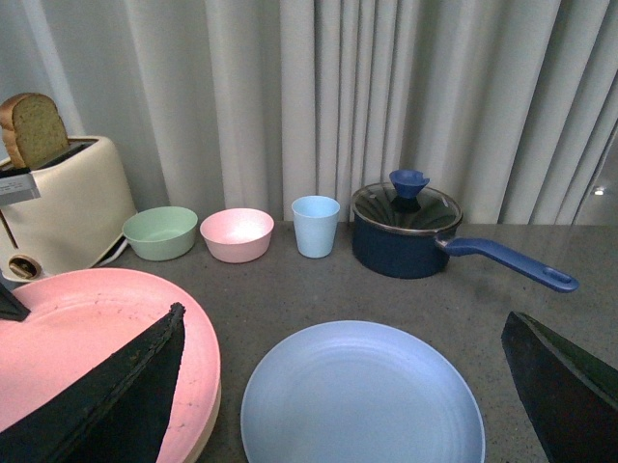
Operator: Does aligning the hand with the light blue plate at pixel (344, 391) involve moving right? Yes or no?
Robot: Yes
Operator: up or down in the picture so the gripper points at the light blue plate at pixel (344, 391)
Robot: Down
Operator: is the pink speckled round plate at pixel (91, 311) more right than the gripper fingers
Yes or no?
Robot: No
